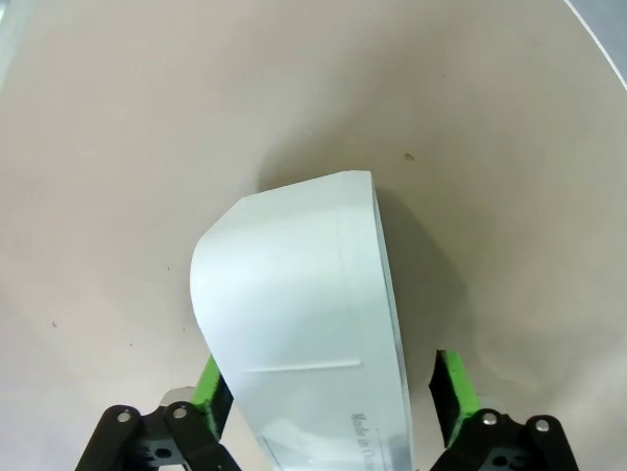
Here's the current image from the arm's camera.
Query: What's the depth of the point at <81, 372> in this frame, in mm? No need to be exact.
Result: Depth: 208 mm.
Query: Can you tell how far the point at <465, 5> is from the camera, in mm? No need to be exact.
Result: Looks like 98 mm.
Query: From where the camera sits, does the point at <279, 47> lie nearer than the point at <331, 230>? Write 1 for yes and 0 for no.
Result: 0
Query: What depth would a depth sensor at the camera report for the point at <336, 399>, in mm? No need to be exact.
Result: It's 94 mm away.
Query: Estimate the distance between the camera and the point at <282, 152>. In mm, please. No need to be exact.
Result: Approximately 128 mm.
